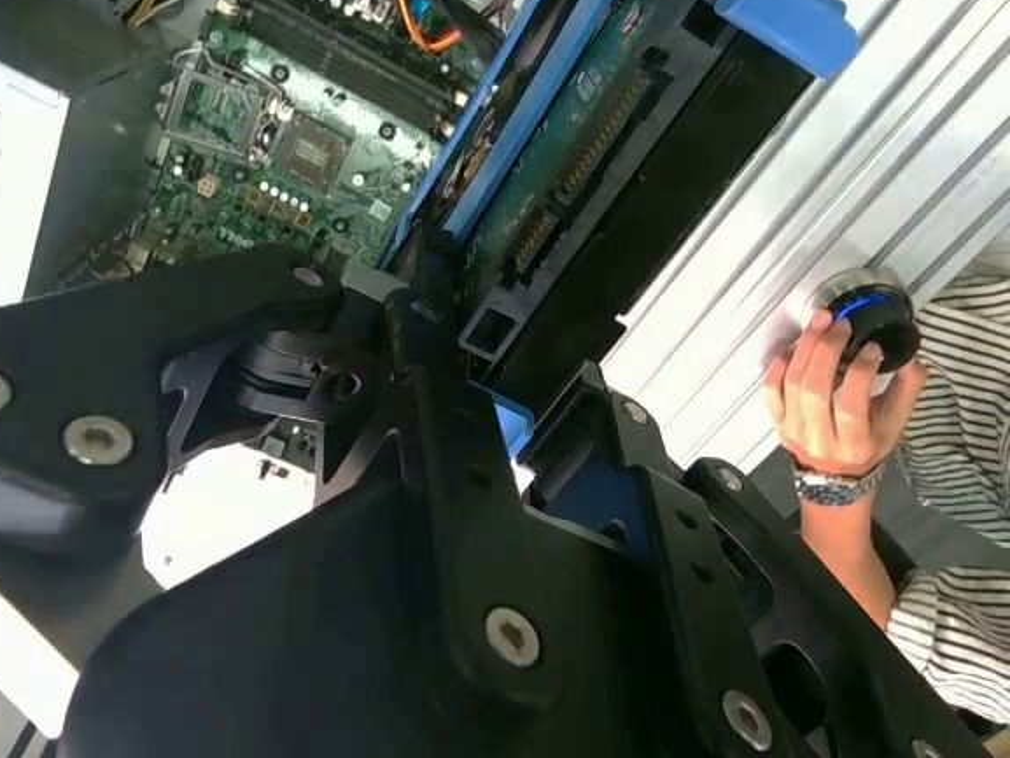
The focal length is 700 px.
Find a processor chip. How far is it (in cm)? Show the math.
Pixel: (312, 153)
Endpoints: (284, 138), (340, 166)
Apparent size = √((340 − 284)² + (166 − 138)²) = 63 px
True size ≈ 4.1 cm
Distance = focal length × true size ÷ apparent size = 700 × 4.1 ÷ 63 = 45.6 cm
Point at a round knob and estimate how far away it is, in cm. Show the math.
Pixel: (867, 298)
Endpoints: (844, 272), (895, 369)
Apparent size = √((895 − 844)² + (369 − 272)²) = 110 px
True size ≈ 7.7 cm
Distance = focal length × true size ÷ apparent size = 700 × 7.7 ÷ 110 = 49.0 cm
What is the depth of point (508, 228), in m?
0.14
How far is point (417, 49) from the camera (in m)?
0.41
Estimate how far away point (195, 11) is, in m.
0.43
